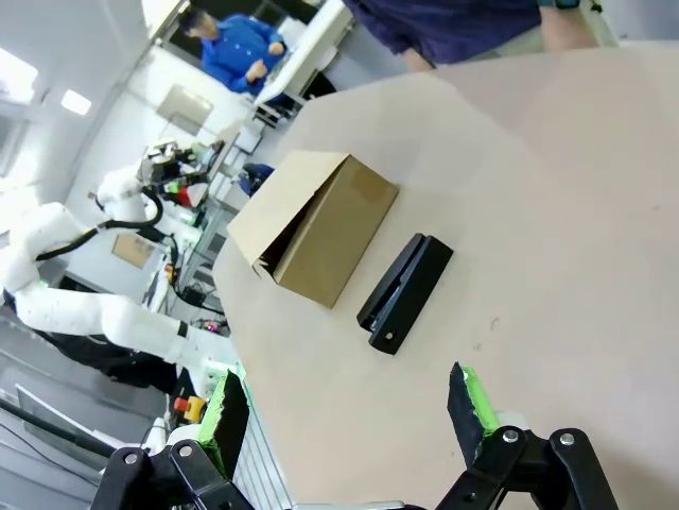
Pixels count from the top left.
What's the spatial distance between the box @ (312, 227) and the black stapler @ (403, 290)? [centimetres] 15.7 centimetres
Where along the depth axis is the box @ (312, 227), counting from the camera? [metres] 0.468 metres
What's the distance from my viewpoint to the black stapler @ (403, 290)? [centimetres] 36.3 centimetres
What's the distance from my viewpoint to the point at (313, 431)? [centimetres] 42.6 centimetres
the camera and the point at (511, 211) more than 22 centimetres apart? yes
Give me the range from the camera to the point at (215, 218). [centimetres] 242.4 centimetres
